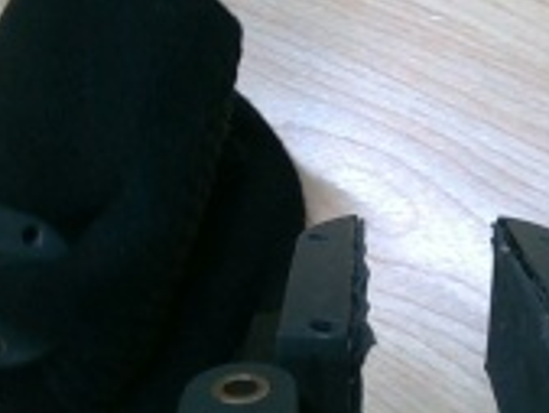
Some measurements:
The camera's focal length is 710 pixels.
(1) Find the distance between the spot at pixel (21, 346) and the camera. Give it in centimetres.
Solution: 11.8
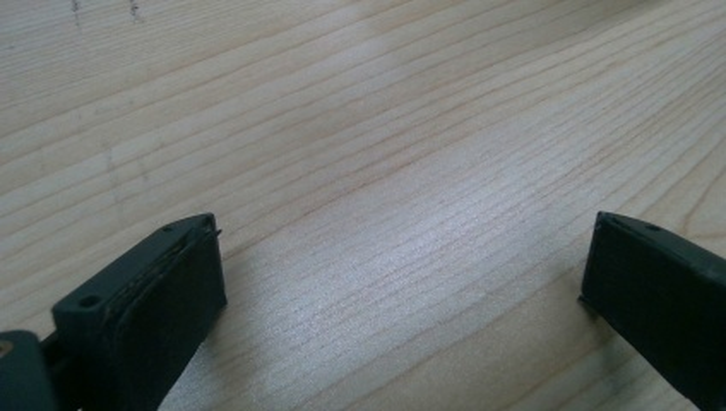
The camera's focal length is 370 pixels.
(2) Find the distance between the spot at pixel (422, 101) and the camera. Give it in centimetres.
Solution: 12.4
